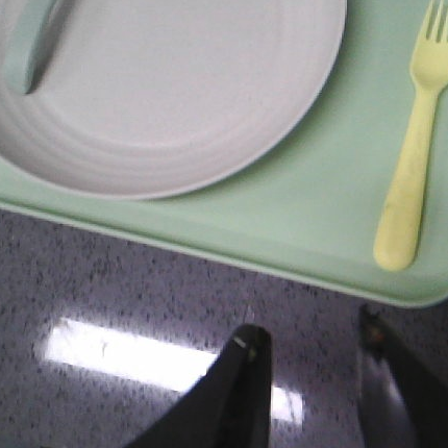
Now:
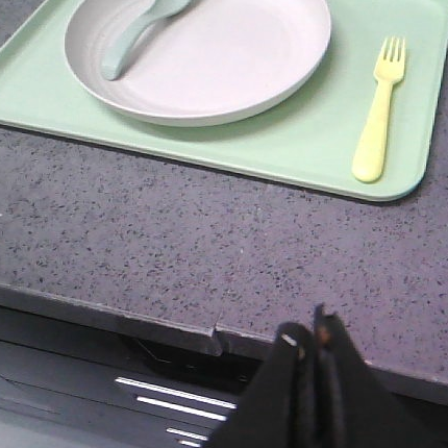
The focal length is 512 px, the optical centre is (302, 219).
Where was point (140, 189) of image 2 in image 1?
[90, 277]
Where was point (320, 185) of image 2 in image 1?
[329, 286]
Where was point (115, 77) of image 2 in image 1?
[27, 89]
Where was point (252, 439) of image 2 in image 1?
on the gripper
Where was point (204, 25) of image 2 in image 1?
out of view
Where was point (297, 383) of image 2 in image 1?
on the gripper
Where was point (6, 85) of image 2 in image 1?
out of view
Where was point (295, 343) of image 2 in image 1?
on the gripper
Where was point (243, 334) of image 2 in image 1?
out of view
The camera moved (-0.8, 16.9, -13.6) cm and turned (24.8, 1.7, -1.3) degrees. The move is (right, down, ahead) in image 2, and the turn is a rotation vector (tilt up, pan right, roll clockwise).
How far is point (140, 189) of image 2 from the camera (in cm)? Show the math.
In image 1: (90, 277)
Lens distortion: small
Without the rotation = (90, 277) rotated by (-24.8, -1.7, 1.3) degrees = (31, 526)
Parallax in y = 526 - 189 = 337 px
Pixels from centre = 526 - 219 = 307 px
Depth = (focal length × move down - pixels from centre × move ahead) / parallax = (512 × 16.9 - 307 × (-13.6)) / 337 = (8652.8 - (-4175.2)) / 337 = 12828 / 337 = 38.1 cm
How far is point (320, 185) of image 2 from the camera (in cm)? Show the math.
In image 1: (329, 286)
Lens distortion: small
Without the rotation = (329, 286) rotated by (-24.8, -1.7, 1.3) degrees = (312, 542)
Parallax in y = 542 - 185 = 357 px
Pixels from centre = 542 - 219 = 323 px
Depth = (focal length × move down - pixels from centre × move ahead) / parallax = (512 × 16.9 - 323 × (-13.6)) / 357 = (8652.8 - (-4392.8)) / 357 = 13045.6 / 357 = 36.5 cm
